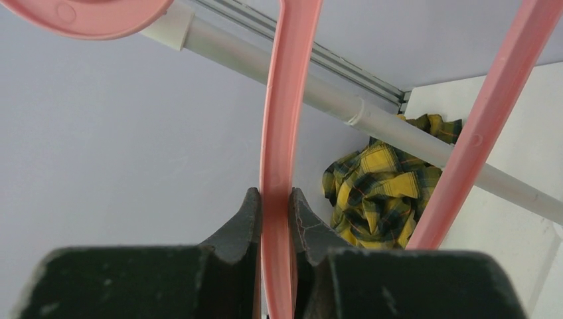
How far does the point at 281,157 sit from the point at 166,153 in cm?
52.3

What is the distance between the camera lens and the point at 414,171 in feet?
1.703

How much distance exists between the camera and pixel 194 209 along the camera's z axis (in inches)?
24.64

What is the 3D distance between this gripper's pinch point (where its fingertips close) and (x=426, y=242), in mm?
94

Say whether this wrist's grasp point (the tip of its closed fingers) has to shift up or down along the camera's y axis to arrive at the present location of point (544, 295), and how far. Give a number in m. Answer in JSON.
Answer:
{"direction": "down", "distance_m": 0.157}

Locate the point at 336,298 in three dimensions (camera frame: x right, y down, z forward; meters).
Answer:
(0.006, 0.016, 0.032)

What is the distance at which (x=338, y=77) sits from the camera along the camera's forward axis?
708 millimetres

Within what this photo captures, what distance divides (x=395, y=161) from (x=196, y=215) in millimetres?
424

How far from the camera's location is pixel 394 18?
1.576 ft

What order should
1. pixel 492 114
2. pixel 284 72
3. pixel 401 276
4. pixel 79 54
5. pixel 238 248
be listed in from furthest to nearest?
pixel 79 54 > pixel 492 114 > pixel 284 72 > pixel 238 248 > pixel 401 276

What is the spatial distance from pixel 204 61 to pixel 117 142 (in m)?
0.238

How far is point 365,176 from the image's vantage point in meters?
0.557

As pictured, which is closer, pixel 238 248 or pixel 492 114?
pixel 238 248

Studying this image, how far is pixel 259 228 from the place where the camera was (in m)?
0.092

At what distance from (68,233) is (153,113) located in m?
0.279

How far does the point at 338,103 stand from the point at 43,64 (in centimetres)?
56.4

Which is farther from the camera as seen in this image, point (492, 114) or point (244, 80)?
point (244, 80)

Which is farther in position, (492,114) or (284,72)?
(492,114)

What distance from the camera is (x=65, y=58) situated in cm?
51.5

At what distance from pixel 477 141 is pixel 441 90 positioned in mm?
548

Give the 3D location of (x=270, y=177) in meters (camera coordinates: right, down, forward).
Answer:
(-0.004, 0.007, 0.126)

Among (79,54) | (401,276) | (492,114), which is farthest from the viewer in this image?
(79,54)

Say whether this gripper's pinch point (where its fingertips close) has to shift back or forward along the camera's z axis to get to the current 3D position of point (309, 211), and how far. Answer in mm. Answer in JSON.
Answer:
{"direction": "back", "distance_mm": 42}

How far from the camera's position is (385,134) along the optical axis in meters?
0.225

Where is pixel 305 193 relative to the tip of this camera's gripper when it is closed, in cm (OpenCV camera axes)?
(6.6, 6.6, 57.2)

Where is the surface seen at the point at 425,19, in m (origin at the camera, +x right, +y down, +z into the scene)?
(0.233, -0.226, 0.457)

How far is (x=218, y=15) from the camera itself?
0.596 metres
